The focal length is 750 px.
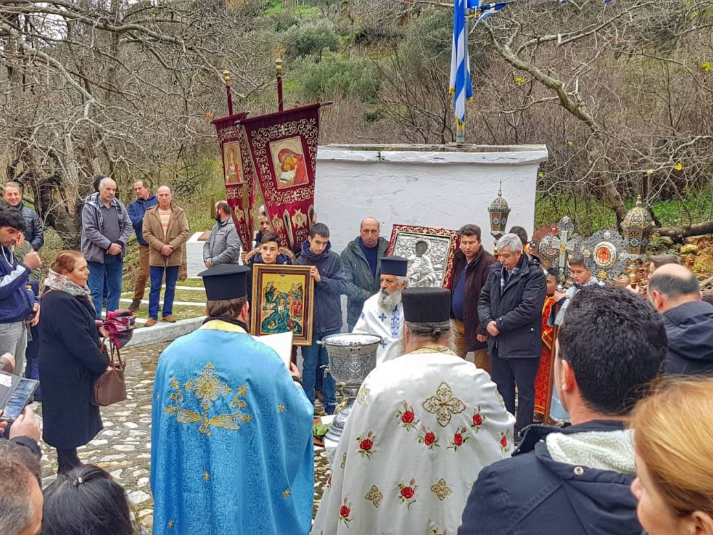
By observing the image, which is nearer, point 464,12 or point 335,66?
point 464,12

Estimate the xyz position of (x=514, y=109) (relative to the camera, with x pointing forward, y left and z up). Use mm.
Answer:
(13932, -2922, 2920)

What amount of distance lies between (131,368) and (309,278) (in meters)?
2.64

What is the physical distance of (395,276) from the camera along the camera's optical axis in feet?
20.2

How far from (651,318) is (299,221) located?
5.93 metres

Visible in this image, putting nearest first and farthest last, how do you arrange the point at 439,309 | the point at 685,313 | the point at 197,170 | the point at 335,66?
the point at 439,309 < the point at 685,313 < the point at 197,170 < the point at 335,66

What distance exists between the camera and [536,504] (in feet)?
6.22

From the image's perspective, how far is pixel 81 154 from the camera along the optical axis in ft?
36.3

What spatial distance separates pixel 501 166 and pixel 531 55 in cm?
755

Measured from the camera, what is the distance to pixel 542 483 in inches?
75.2

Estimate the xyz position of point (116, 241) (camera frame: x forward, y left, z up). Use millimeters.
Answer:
(9054, 2929, 315)

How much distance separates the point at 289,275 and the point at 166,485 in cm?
340

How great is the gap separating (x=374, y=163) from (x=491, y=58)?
11.3 metres

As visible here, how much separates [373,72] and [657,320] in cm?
2169

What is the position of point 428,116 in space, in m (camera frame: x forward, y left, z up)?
(17.74, -1.69, 3.57)

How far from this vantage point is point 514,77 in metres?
16.2

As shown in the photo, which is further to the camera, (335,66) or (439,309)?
(335,66)

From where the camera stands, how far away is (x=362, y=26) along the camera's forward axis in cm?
2911

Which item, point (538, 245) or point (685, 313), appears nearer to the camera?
point (685, 313)

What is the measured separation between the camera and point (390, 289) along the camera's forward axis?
6139 millimetres

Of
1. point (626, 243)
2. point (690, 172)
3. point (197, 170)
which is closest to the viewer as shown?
point (626, 243)

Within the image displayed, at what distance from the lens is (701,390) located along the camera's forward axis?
4.52 ft

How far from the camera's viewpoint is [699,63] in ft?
47.2
